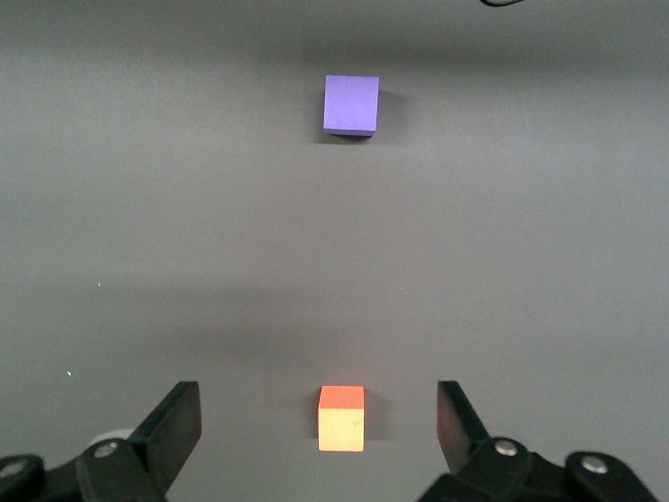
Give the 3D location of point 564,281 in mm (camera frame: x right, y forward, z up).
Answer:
(314, 553, -40)

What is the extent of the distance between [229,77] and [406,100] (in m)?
0.232

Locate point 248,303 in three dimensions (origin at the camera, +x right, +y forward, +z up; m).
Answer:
(-0.127, 0.577, -0.073)

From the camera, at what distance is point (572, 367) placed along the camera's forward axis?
574 mm

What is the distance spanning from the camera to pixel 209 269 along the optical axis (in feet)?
1.870

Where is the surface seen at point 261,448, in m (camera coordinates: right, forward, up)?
(-0.115, 0.616, -0.299)

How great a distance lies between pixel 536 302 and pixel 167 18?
621mm

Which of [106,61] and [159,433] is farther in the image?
[106,61]

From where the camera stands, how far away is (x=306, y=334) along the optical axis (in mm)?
581

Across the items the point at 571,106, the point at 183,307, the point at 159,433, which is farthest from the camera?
the point at 183,307

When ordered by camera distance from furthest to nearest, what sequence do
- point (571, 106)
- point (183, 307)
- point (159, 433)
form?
point (183, 307)
point (571, 106)
point (159, 433)

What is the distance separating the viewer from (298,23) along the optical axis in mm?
511

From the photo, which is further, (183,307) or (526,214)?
(183,307)

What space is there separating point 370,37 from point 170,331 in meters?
0.488

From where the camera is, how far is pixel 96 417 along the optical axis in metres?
0.619

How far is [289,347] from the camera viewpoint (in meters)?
0.586

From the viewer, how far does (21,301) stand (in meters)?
0.590

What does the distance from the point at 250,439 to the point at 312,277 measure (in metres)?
0.273

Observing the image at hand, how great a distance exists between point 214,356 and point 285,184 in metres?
0.272

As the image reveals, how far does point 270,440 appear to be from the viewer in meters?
0.613

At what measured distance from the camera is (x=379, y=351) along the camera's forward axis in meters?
0.581

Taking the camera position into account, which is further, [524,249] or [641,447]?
[641,447]

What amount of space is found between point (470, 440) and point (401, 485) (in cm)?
59.4
